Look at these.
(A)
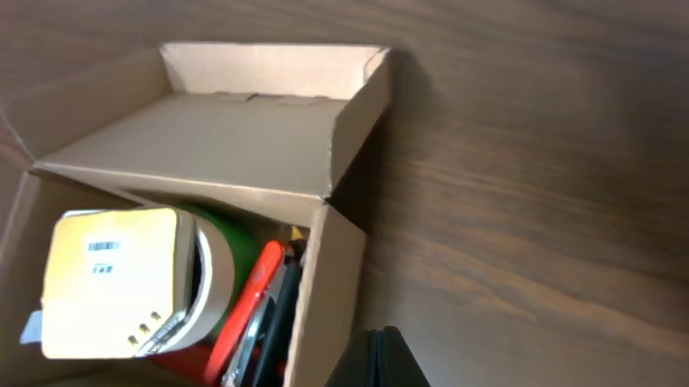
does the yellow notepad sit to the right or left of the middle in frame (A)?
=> Left
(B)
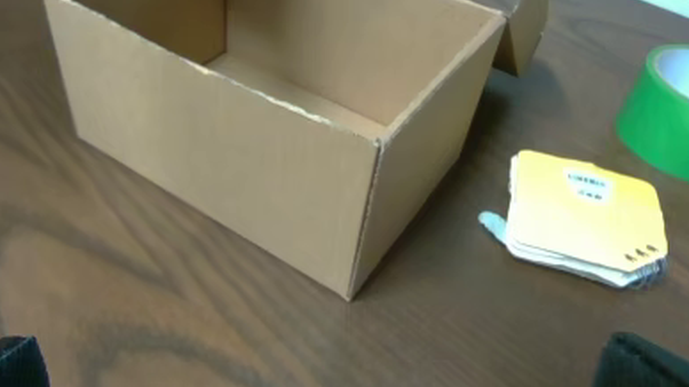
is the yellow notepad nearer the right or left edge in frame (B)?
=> Right
